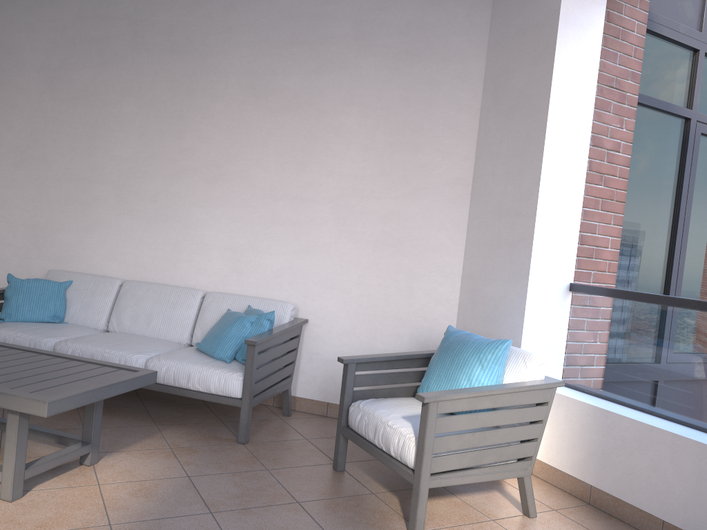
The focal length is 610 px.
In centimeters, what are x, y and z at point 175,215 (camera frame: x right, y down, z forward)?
(-131, -36, 451)

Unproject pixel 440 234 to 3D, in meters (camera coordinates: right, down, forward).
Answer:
(0.56, -0.20, 3.96)

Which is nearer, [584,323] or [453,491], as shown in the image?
[453,491]

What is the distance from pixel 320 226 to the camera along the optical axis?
419 cm

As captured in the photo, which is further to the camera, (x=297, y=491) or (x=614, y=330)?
(x=614, y=330)

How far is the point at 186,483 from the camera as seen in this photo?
9.37 ft

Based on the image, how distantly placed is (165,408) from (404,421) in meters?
1.86

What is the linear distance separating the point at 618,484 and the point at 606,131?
1.97 meters

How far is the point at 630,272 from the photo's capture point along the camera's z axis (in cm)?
427

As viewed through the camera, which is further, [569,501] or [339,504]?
[569,501]

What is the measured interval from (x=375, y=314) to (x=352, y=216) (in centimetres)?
68

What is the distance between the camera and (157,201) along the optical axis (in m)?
4.55

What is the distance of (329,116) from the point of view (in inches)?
164

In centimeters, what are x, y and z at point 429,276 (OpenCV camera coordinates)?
(50, 7, 398)

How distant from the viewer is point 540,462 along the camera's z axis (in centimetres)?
343

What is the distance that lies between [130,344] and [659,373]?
9.97 feet

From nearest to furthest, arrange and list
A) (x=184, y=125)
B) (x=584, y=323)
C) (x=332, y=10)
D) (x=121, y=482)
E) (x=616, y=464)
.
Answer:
1. (x=121, y=482)
2. (x=616, y=464)
3. (x=584, y=323)
4. (x=332, y=10)
5. (x=184, y=125)

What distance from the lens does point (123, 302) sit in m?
4.33

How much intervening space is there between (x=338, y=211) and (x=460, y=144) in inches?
36.0

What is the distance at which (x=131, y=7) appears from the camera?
461 cm

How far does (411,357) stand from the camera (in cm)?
335

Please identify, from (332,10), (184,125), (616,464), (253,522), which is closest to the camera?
(253,522)

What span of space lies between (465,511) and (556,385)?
2.39 feet
